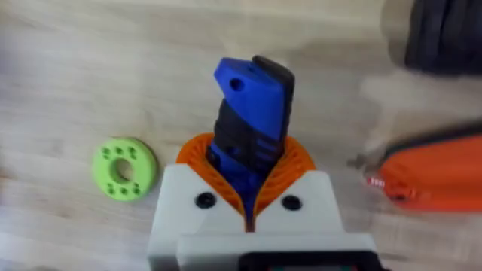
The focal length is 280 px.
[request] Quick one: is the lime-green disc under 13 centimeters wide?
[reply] Yes.
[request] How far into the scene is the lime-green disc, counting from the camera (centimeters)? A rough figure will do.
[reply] About 38 centimeters.
